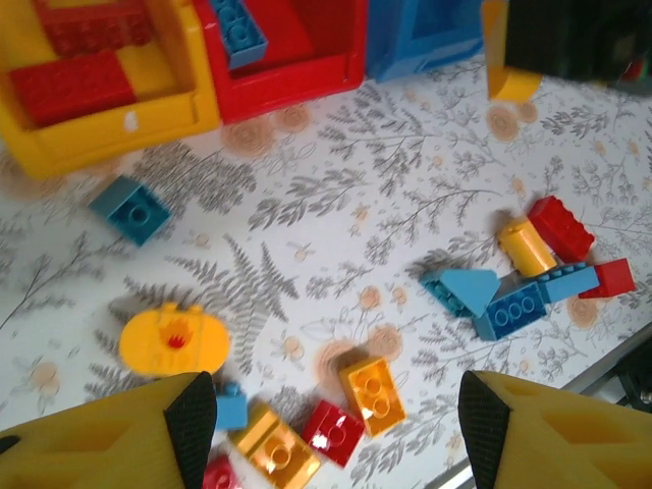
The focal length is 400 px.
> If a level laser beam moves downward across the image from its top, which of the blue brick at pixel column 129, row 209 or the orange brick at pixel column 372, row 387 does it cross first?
the blue brick
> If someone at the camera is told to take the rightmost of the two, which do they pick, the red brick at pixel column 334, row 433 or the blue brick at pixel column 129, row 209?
the red brick
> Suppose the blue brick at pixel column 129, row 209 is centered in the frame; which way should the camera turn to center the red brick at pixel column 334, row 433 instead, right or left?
right
